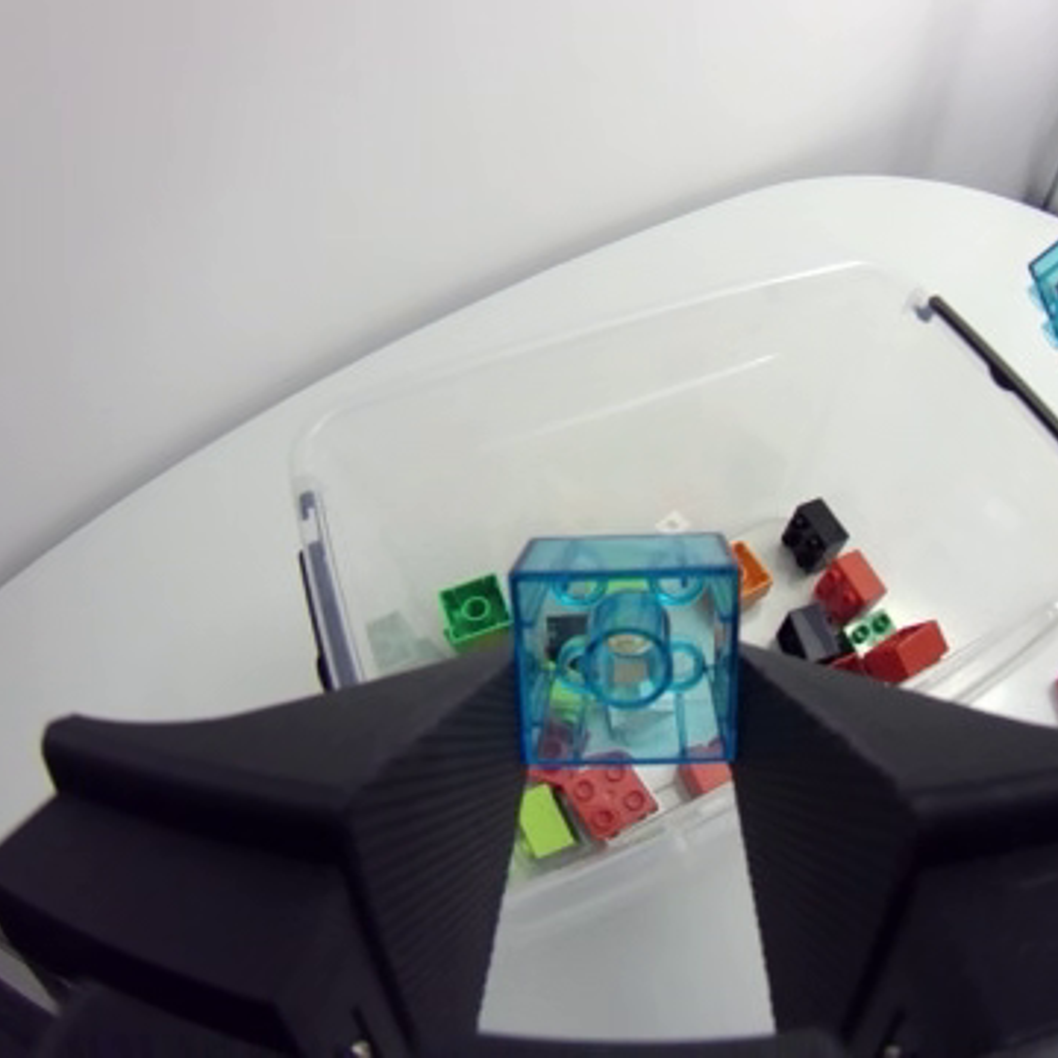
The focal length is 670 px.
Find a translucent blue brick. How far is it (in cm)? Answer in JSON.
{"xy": [627, 653], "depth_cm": 8.6}
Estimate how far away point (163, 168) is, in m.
0.301
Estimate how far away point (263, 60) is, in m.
0.300
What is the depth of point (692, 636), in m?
0.087
